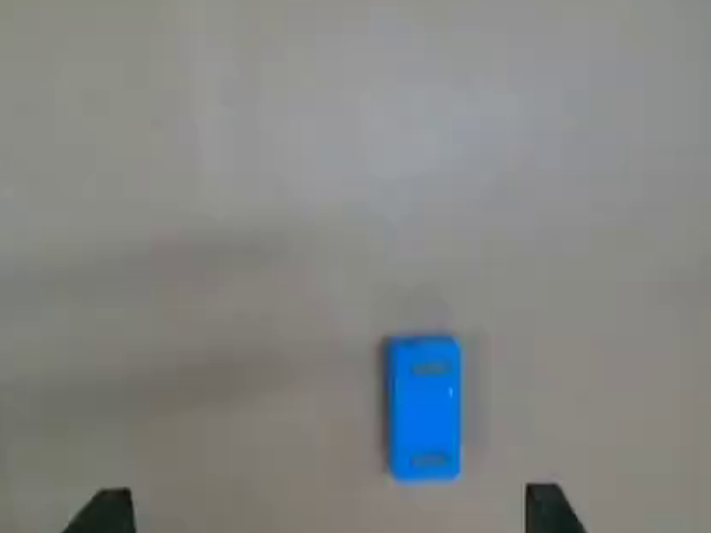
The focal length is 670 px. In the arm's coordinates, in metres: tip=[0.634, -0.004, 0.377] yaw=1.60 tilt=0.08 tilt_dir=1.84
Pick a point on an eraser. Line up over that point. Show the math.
Eraser: at (422, 405)
Where the gripper would land: (325, 283)
Error right in the image: about 0.070 m
Error up in the image: about -0.089 m
Image right, in the arm's axes = (cos(yaw), sin(yaw)) = (cos(1.60), sin(1.60)) = (-0.029, 1.000)
Image up, in the arm's axes = (-sin(yaw), cos(yaw)) = (-1.000, -0.029)
Move = error right * image right + error up * image up = 0.070 * (-0.029, 1.000) + (-0.089) * (-1.000, -0.029) = (0.087, 0.073) m
Goal = tip + move = (0.634, -0.004) + (0.087, 0.073) = (0.721, 0.069) m
Length of the move = sqrt(0.087^2 + 0.073^2) = 0.114 m
Lined up before moving (within 0.02 m)? 0.114 >= 0.02, so no
